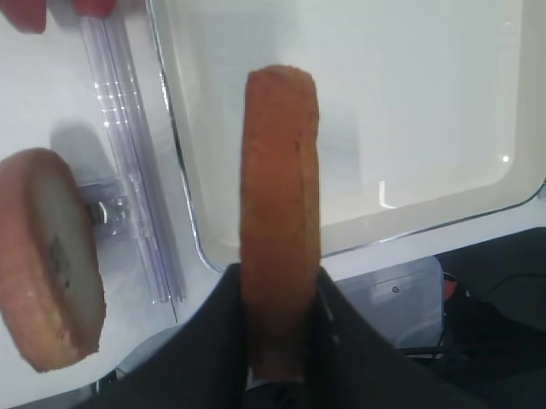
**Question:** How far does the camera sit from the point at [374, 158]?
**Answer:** ~28.3 centimeters

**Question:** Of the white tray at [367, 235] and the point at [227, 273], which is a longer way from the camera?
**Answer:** the white tray at [367, 235]

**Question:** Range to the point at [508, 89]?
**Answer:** ~29.9 centimeters

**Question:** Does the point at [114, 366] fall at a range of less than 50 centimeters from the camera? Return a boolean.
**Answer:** true

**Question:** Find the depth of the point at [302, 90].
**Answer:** ~9.6 centimeters

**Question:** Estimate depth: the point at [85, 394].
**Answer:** ~27.3 centimeters

